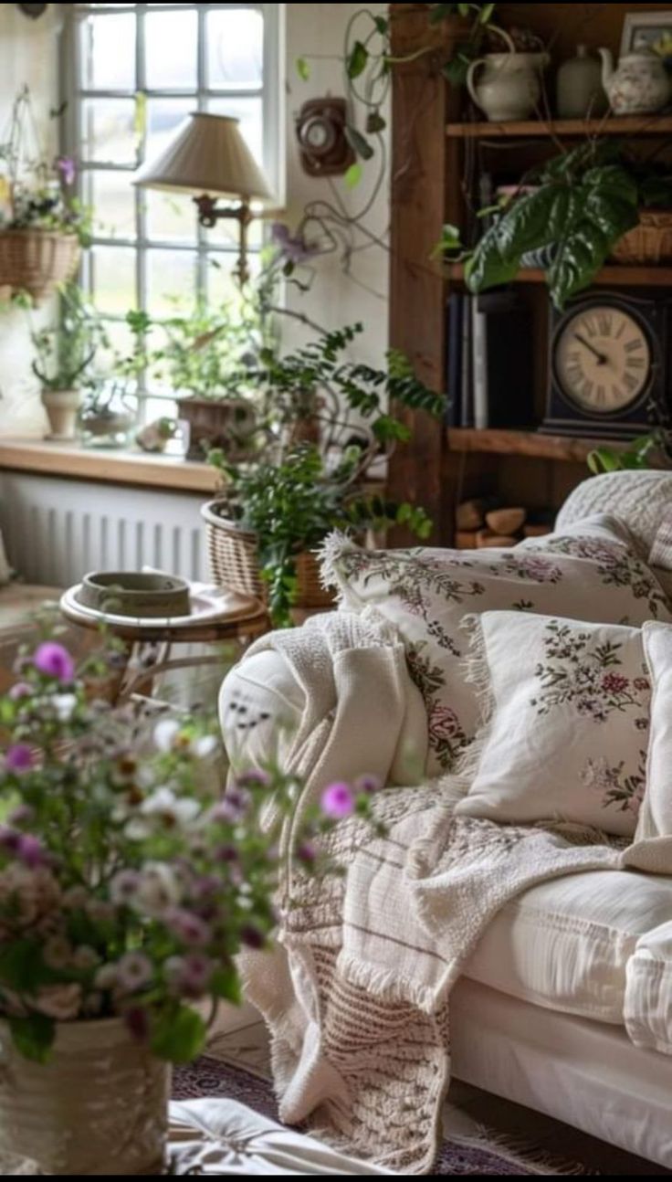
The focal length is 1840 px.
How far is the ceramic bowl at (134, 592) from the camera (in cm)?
341.6
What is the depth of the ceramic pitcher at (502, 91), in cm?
395.3
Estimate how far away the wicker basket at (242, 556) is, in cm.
388.7
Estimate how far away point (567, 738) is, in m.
2.625
